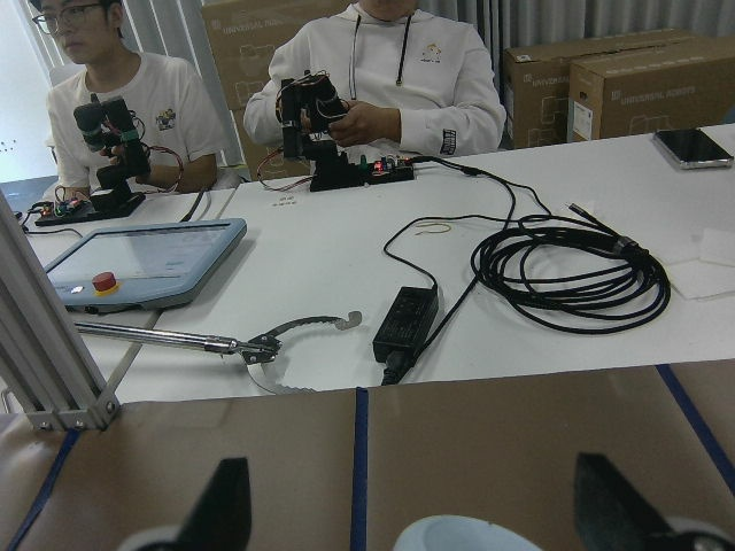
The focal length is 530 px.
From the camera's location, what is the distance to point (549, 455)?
365 millimetres

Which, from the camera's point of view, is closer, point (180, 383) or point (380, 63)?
point (180, 383)

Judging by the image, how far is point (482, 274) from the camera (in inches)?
26.34

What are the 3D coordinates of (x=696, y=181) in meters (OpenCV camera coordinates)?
(0.496, -0.139, 0.814)

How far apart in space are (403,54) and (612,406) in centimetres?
105.3

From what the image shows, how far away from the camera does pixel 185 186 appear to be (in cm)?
126.8

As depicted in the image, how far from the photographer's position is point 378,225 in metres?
0.840

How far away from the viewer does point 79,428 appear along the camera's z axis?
17.27 inches

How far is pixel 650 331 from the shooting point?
0.560m

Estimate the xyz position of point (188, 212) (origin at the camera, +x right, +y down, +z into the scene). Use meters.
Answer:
(-0.335, -0.108, 0.964)

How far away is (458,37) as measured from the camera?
125.9 centimetres

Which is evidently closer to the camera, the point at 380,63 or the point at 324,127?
the point at 324,127

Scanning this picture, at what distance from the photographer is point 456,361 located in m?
0.562

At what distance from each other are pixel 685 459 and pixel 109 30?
140.7 cm

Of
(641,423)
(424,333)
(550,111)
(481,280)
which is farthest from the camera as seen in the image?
(550,111)

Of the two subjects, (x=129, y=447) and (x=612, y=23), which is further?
(x=612, y=23)

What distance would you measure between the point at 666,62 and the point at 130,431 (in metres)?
2.509

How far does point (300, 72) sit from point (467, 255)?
80.7cm

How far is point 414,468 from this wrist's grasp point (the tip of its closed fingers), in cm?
22.6

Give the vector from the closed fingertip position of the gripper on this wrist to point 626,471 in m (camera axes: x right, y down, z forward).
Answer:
(0.154, 0.070, 0.186)

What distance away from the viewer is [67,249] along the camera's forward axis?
2.833 ft

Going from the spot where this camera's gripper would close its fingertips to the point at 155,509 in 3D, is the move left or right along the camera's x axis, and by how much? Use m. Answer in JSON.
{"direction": "left", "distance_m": 0.165}

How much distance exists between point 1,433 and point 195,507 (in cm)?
45.1

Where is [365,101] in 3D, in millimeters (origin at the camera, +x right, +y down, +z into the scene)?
(-19, -407, 1266)

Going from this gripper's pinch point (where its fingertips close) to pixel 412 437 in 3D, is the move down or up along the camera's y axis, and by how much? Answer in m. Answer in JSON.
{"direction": "down", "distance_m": 0.063}

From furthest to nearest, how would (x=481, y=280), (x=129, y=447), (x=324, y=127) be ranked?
1. (x=324, y=127)
2. (x=481, y=280)
3. (x=129, y=447)

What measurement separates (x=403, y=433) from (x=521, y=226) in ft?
1.481
